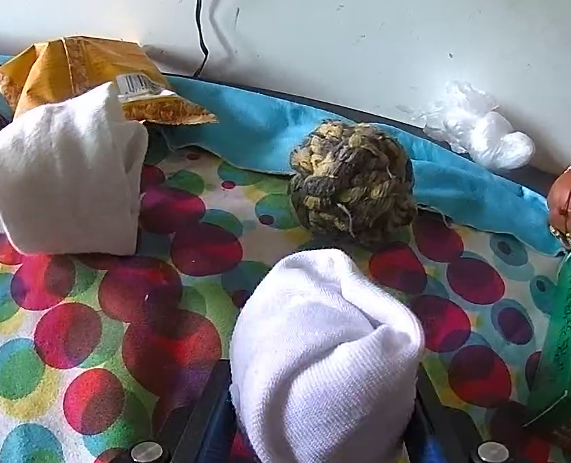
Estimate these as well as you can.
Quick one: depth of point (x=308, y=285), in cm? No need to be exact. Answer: 10 cm.
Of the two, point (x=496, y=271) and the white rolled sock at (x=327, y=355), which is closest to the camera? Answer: The white rolled sock at (x=327, y=355).
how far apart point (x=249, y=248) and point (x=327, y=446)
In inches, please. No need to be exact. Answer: 4 in.
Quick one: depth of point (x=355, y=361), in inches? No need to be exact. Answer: 3 in.
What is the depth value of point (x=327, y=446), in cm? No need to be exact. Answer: 8 cm.
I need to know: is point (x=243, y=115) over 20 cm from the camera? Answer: Yes.
